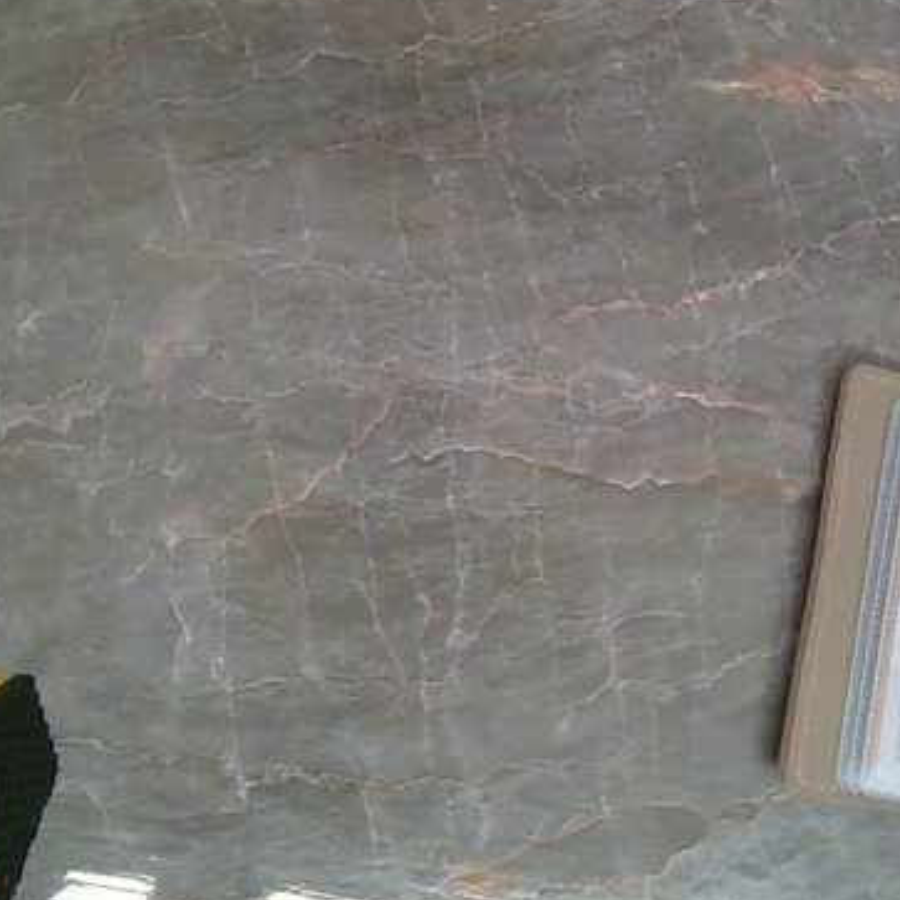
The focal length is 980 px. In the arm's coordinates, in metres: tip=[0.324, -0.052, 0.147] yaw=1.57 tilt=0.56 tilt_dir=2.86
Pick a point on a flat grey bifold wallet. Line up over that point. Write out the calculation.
Flat grey bifold wallet: at (821, 608)
Spot straight below the gripper: (432, 561)
Offset right in the picture ≈ 0.095 m
Offset up in the picture ≈ -0.014 m
Picture right, in the arm's axes = (cos(yaw), sin(yaw)) = (cos(1.57), sin(1.57)) = (0.001, 1.000)
Picture up, in the arm's axes = (-sin(yaw), cos(yaw)) = (-1.000, 0.001)
Move = offset right · picture right + offset up · picture up = 0.095 · (0.001, 1.000) + (-0.014) · (-1.000, 0.001) = (0.014, 0.095) m
Target = tip + move = (0.324, -0.052) + (0.014, 0.095) = (0.338, 0.043) m
Length of the move = √(0.014² + 0.095²) = 0.096 m
Lined up already (within 0.02 m)? 0.096 ≥ 0.02, so no
